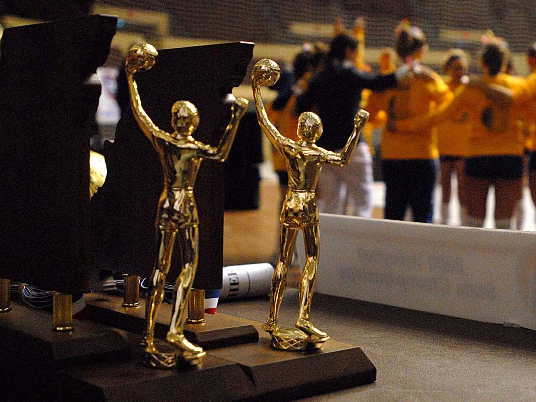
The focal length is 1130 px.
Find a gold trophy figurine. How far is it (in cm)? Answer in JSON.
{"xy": [174, 210], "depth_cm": 70.1}
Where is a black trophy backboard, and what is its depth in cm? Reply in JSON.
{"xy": [144, 167], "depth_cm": 78.5}
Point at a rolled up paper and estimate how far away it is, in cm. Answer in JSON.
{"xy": [246, 281], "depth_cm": 99.9}
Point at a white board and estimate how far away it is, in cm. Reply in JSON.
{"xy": [472, 273], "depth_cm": 89.4}
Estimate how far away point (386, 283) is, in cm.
95.3
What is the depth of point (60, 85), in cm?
74.1
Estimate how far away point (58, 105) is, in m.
0.740
